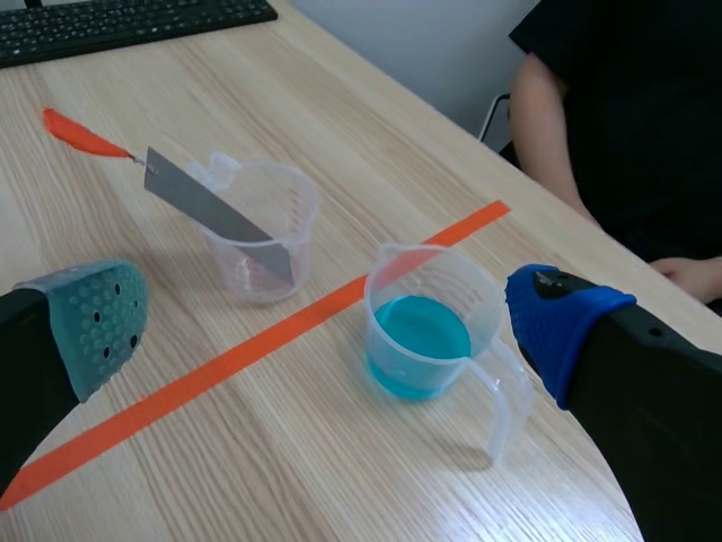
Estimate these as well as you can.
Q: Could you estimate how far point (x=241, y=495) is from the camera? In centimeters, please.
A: 28.5 centimeters.
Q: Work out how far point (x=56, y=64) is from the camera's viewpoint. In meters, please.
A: 0.557 meters.
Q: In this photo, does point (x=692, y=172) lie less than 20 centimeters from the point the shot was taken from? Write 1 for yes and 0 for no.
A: 0
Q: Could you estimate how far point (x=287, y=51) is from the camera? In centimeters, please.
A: 64.4 centimeters.
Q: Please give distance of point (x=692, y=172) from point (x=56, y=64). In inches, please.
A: 32.8 inches.
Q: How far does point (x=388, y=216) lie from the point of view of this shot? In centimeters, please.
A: 45.9 centimeters.
